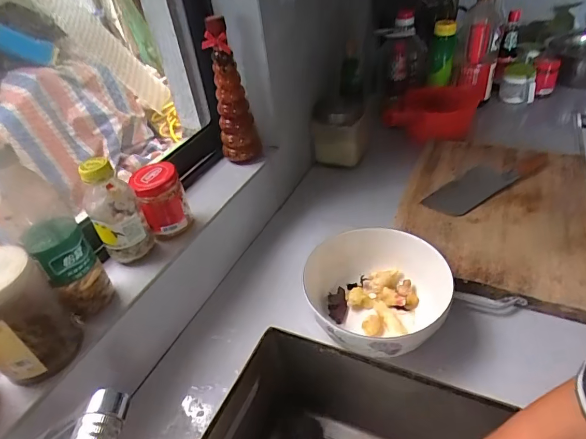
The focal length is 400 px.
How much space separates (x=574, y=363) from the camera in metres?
0.564

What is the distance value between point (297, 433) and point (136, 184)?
477 millimetres

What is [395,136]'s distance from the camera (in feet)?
3.150

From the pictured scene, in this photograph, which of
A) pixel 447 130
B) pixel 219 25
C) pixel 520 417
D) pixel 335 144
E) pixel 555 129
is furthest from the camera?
pixel 555 129

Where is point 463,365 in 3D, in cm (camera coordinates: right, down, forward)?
(25.7, 22.0, 60.0)

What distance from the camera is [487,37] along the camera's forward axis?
1.080 metres

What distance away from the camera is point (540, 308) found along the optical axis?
57.9cm

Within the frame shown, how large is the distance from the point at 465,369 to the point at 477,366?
0.063ft

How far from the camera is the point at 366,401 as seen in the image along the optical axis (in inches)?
25.94

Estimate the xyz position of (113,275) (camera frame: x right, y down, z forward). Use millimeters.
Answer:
(-249, 77, 563)

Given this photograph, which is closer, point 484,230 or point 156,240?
point 156,240

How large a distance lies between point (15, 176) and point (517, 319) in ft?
2.181

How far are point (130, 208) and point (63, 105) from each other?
2360mm

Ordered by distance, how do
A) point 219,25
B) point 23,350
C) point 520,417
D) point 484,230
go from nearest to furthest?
point 520,417
point 23,350
point 219,25
point 484,230

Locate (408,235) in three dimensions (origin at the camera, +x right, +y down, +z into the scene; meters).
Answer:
(0.179, 0.025, 0.619)

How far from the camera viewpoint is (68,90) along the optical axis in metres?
2.505

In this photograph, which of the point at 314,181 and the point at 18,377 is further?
the point at 314,181

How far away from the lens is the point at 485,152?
35.87 inches

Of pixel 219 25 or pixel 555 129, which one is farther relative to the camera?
pixel 555 129

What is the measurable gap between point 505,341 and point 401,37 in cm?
85.0

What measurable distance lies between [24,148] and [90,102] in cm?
47.7

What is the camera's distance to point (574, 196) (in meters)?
0.740

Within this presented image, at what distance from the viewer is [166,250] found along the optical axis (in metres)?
0.595
